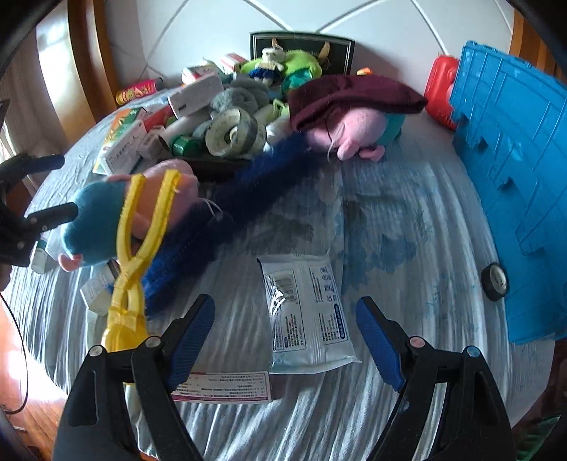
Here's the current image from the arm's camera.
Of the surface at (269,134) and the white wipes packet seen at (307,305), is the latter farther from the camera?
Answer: Nope
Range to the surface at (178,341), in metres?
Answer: I'd estimate 0.074m.
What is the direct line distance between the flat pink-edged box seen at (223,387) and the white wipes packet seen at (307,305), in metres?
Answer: roughly 0.101m
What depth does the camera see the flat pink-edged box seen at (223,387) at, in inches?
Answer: Roughly 5.6in.
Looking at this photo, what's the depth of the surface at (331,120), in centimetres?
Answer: 25.0cm from the camera.
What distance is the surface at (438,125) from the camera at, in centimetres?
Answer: The surface at (438,125) sits about 47.5cm away.
